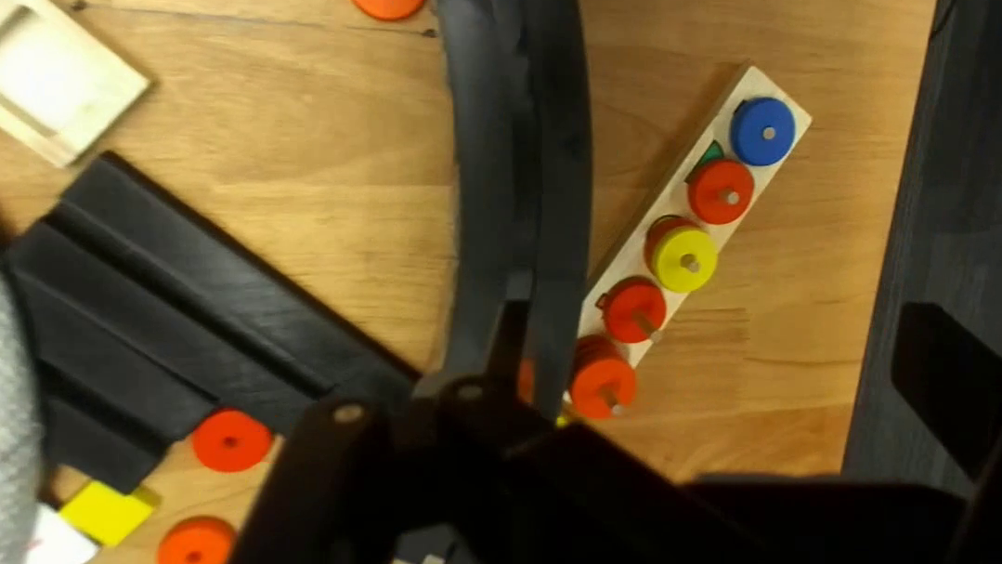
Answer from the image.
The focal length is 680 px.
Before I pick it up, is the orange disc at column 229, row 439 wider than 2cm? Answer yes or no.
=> yes
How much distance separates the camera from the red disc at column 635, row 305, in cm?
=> 38.1cm
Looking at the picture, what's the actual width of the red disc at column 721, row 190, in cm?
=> 3.8cm
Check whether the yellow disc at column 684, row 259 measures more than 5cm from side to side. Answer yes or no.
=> no
